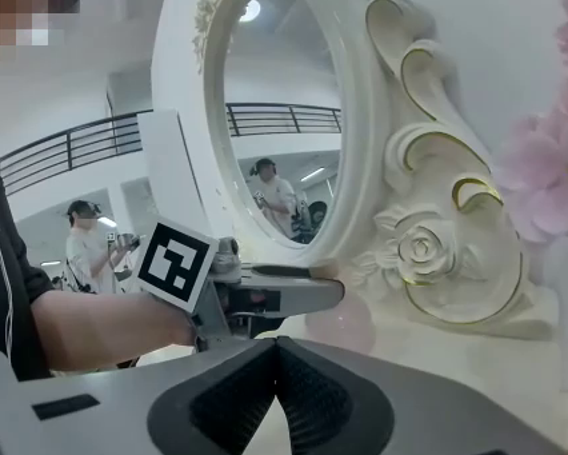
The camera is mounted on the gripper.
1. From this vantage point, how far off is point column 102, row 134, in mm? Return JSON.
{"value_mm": 2616}
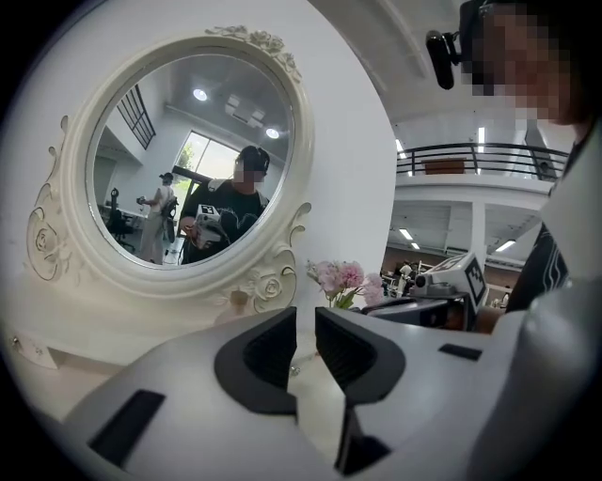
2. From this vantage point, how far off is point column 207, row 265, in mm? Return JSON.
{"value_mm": 239}
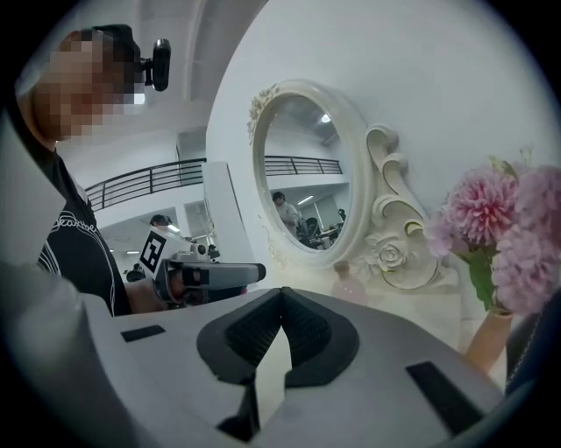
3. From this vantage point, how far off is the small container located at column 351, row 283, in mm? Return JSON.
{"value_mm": 237}
